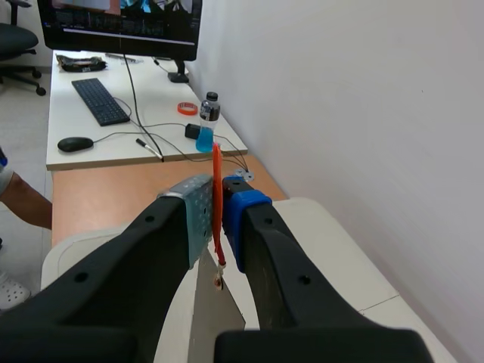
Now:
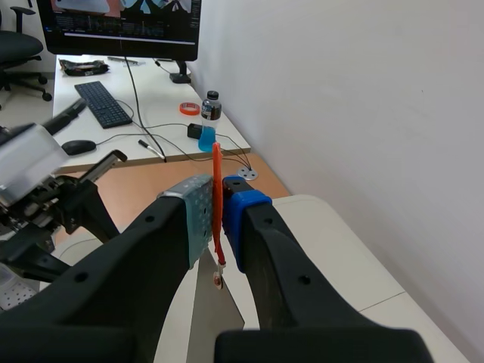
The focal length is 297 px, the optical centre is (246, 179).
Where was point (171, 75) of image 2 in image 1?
[169, 74]
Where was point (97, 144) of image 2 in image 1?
[95, 142]
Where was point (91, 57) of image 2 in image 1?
[89, 53]
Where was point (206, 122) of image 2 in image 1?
[205, 122]
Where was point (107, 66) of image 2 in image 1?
[104, 63]
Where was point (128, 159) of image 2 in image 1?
[126, 158]
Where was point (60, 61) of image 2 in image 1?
[57, 56]
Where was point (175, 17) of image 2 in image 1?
[175, 16]
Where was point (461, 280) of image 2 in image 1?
[452, 285]
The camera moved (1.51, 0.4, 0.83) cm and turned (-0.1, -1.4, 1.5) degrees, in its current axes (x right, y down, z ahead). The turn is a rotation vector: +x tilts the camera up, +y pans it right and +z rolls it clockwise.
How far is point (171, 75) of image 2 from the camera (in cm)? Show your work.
Match in image 1: (169, 74)
Lens distortion: small
Corrected for the turn = (169, 74) rotated by (0.1, 1.4, -1.5) degrees = (174, 76)
Disparity in x = 174 - 171 = 3 px, too small to triangulate
Depth by eye ≈ 158.6 cm
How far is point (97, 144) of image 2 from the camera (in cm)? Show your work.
Match in image 1: (95, 142)
Lens distortion: small
Corrected for the turn = (95, 142) rotated by (0.1, 1.4, -1.5) degrees = (103, 146)
Disparity in x = 103 - 97 = 6 px, too small to triangulate
Depth by eye ≈ 102.7 cm
